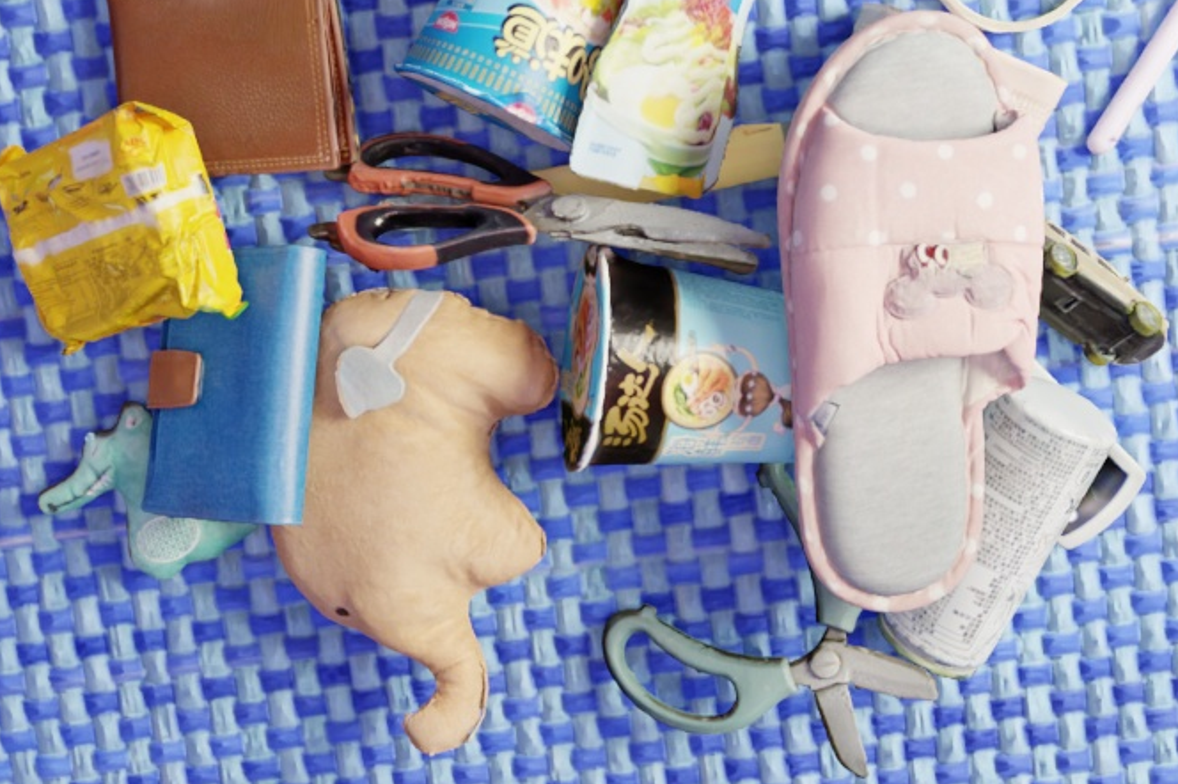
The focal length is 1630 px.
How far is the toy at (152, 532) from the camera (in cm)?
82.8
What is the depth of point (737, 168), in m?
0.801
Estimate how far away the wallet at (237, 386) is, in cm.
78.4
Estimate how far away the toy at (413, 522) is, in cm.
80.0
